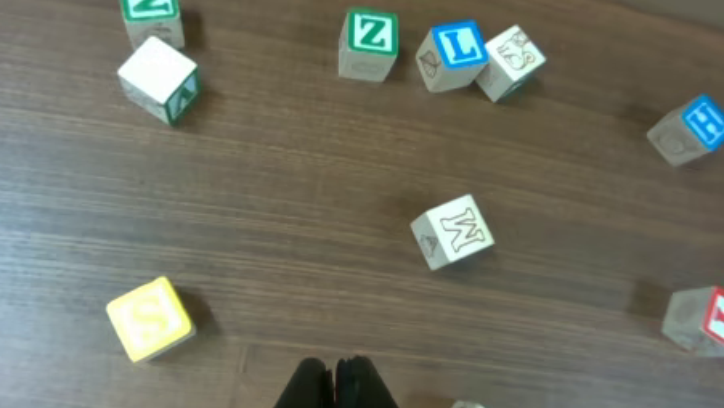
does the red-faced cube at pixel [711, 322] exceed 6.8 inches in distance from the camera -> yes
Please tell me whether point [710, 333] or the yellow-faced cube at pixel [148, 317] is farther from the camera. -> The farther one is point [710, 333].
point [500, 93] vs point [122, 214], which is further away -> Looks like point [500, 93].
what depth is point [647, 216] at -> The depth is 13.6 inches.
how far away is point [307, 203] from the camera in this shot -> About 11.8 inches.
What depth does the camera see point [694, 140] at? -> I'd say 13.2 inches.
